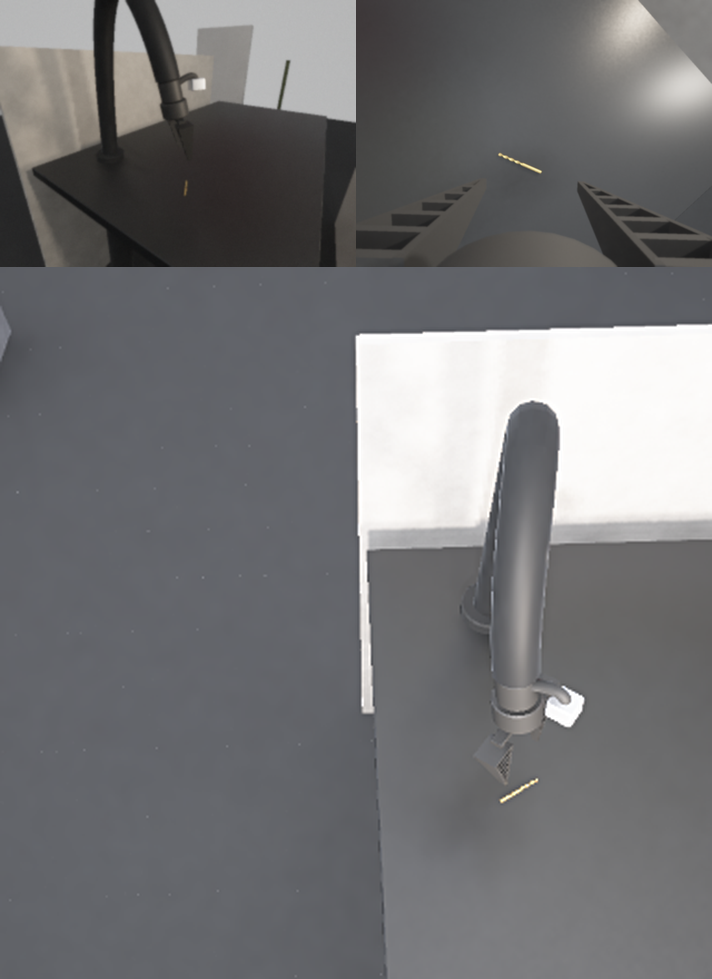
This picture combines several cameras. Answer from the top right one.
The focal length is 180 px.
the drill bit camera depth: 24.7 centimetres
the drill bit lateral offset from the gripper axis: 1.5 centimetres left
